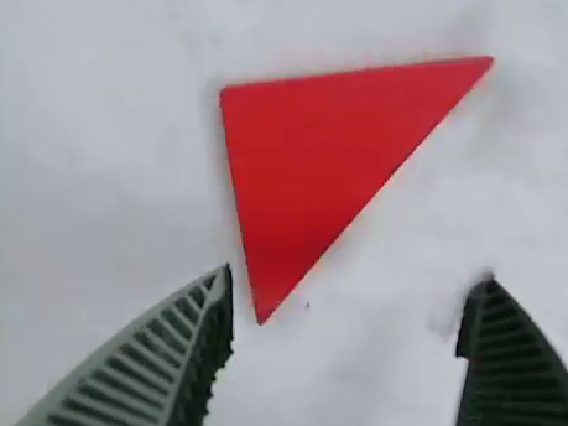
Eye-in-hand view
1. depth from camera for the red triangle at 333,157
Use cm.
14.9
2. delta depth the point at 566,317 vs the point at 116,6? Use cm.
2.4
3. Find the distance between the red triangle at 333,157 and the point at 82,264. Use cm.
8.4
4. Could you check which is nearer to the camera, the point at 457,104 or the point at 82,264?
point at 457,104
5. How far is the point at 19,86 to the point at 116,6? Use cm.
3.7
6. From the viewpoint of this shot, is the point at 479,235 under 10 cm away? (yes/no)
No
7. Tell me the distance from the camera to the point at 538,165. Use cm.
15.0
